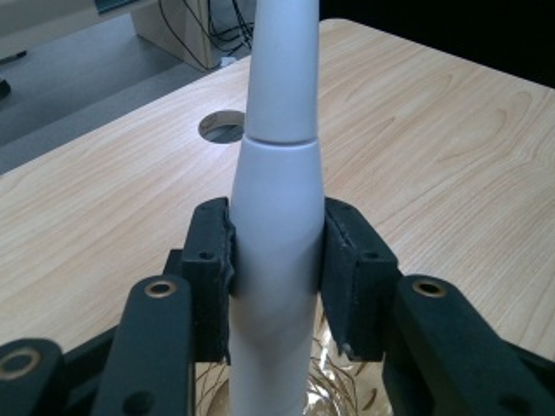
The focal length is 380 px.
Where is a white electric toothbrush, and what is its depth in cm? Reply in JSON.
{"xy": [276, 210], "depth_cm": 8.7}
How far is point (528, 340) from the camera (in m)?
0.196
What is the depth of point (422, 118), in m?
0.325
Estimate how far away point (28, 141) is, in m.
1.327
